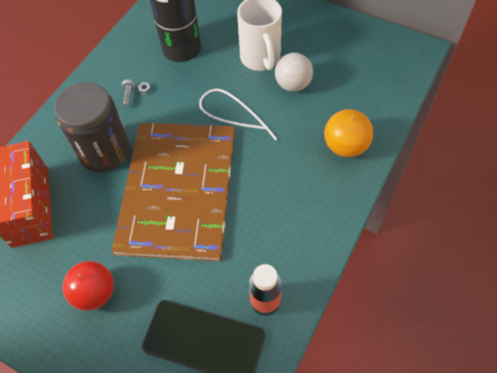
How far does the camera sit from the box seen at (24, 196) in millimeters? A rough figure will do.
about 768 mm
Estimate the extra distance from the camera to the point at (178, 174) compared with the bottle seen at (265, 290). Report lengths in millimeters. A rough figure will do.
about 184 mm
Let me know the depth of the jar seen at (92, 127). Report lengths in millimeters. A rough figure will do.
about 779 mm
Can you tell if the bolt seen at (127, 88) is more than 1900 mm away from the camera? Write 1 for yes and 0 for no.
0
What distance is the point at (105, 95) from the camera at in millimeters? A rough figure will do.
about 792 mm
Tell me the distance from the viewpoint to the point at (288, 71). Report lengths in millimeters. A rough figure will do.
about 902 mm
